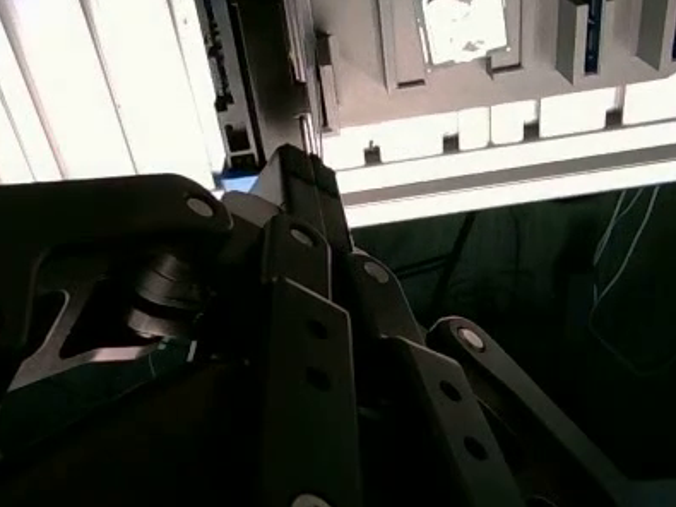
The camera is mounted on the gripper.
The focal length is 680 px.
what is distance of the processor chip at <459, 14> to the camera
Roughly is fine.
296 mm
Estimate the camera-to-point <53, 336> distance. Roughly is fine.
93 mm
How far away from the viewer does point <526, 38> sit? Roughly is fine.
307 mm
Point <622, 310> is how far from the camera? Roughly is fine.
1542 mm
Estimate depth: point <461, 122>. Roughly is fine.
346 mm
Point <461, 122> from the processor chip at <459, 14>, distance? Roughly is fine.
63 mm
